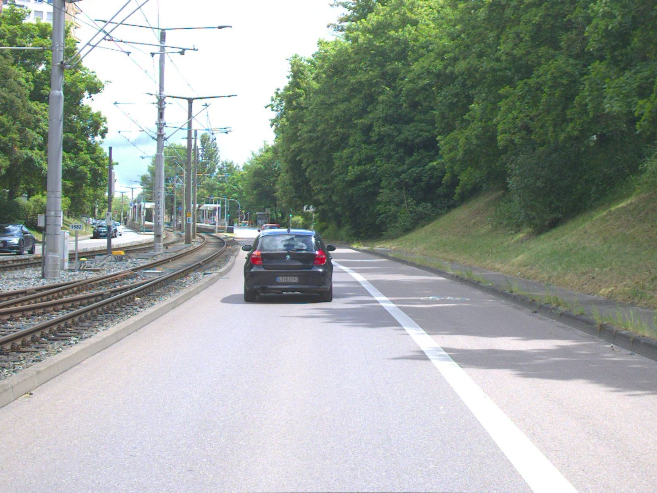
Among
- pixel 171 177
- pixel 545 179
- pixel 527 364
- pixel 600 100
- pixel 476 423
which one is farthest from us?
pixel 171 177

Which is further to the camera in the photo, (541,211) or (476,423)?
(541,211)

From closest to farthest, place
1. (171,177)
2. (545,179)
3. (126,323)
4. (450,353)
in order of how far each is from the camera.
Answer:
1. (450,353)
2. (126,323)
3. (545,179)
4. (171,177)

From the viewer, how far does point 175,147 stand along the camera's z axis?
6734 cm

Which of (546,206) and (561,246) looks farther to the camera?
(546,206)

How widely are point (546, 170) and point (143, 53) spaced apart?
15.6m

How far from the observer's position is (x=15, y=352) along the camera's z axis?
53.6 ft

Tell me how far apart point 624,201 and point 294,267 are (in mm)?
20033

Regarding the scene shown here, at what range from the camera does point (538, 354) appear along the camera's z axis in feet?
54.3

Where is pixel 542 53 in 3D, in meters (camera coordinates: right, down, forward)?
(6.97, -6.27, 45.84)

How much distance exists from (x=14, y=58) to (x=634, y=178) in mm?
40404

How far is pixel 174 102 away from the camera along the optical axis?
221 feet

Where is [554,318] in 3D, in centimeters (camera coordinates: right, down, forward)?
(374, 118, 2325)

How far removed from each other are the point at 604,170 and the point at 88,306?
28060 mm

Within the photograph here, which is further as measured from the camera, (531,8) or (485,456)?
(531,8)

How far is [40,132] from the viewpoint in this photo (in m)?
73.7

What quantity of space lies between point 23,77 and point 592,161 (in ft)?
116

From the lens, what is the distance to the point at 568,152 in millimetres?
46348

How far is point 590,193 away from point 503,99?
8590 mm

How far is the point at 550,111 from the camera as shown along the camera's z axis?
1804 inches

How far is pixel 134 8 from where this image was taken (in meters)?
35.4

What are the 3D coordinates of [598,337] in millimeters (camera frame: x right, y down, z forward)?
(3717, 1238, 19319)

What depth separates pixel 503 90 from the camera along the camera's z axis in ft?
176
